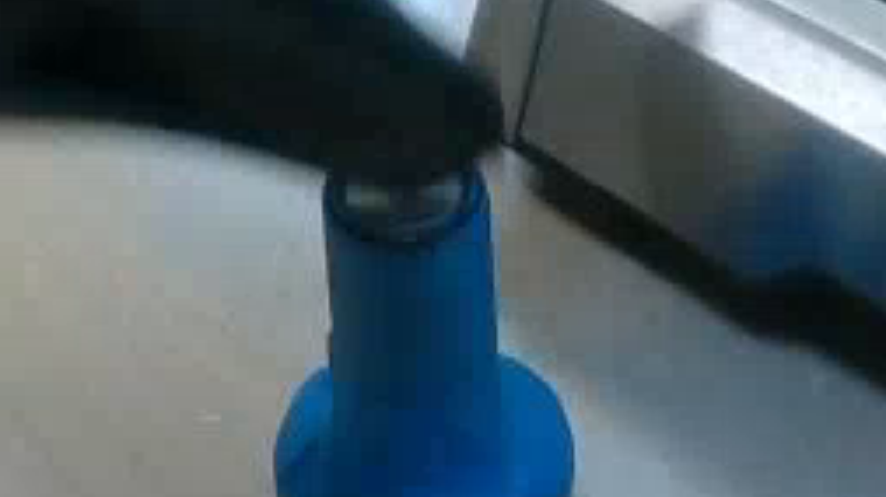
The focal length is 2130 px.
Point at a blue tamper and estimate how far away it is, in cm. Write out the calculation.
Pixel: (418, 449)
Edges: (302, 386), (548, 386)
Span in pixels = 548 − 302 = 246 px
Real span ≈ 4.2 cm
Depth = focal length × real span / span in pixels = 2130 × 4.2 / 246 = 36.4 cm
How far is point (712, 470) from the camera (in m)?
0.36
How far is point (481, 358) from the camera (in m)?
0.33
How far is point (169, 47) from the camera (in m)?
0.25
